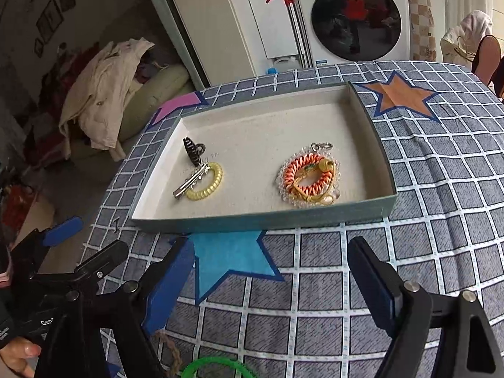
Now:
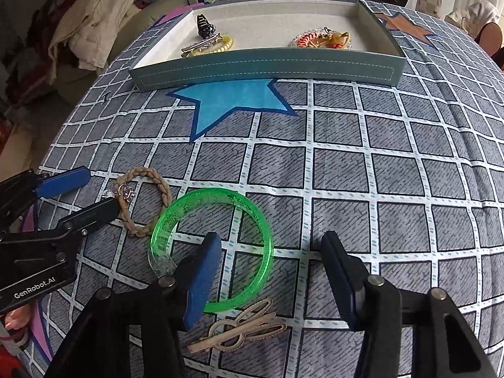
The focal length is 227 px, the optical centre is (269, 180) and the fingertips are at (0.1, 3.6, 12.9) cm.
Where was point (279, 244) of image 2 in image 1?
out of view
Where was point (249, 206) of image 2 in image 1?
[246, 372]
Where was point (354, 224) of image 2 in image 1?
out of view
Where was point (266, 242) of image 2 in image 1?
out of view
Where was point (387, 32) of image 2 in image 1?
[380, 138]
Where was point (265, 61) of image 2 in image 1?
[250, 222]
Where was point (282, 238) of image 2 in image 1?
out of view
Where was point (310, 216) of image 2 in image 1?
[291, 375]
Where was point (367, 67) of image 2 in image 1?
[354, 212]
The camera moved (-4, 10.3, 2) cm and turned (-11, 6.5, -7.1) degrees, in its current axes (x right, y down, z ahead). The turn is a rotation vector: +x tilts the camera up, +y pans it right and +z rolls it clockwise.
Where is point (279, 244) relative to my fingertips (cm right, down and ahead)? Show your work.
Same point in image 1: out of view, so can't triangulate
Depth by eye ≈ 12.7 cm
Right of the camera = (x − centre x) × depth / focal length = (279 − 269) × 12.7 / 227 = 0.6 cm
Down from the camera = (y − centre y) × depth / focal length = (244 − 180) × 12.7 / 227 = 3.6 cm
Offset = (right, down, depth) − fingertips = (0.6, 3.6, 12.7) − (0.1, 3.6, 12.9) = (0.5, 0.0, -0.2) cm
Is that point where the fingertips would close? yes
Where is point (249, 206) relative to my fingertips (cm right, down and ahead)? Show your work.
Same point in image 1: (246, 372)
Lens distortion: too large to triangulate
Depth by eye ≈ 12.7 cm
Right of the camera = (x − centre x) × depth / focal length = (249 − 269) × 12.7 / 227 = -1.1 cm
Down from the camera = (y − centre y) × depth / focal length = (206 − 180) × 12.7 / 227 = 1.5 cm
Offset = (right, down, depth) − fingertips = (-1.1, 1.5, 12.7) − (0.1, 3.6, 12.9) = (-1.2, -2.1, -0.2) cm
Is that point where the fingertips would close? no
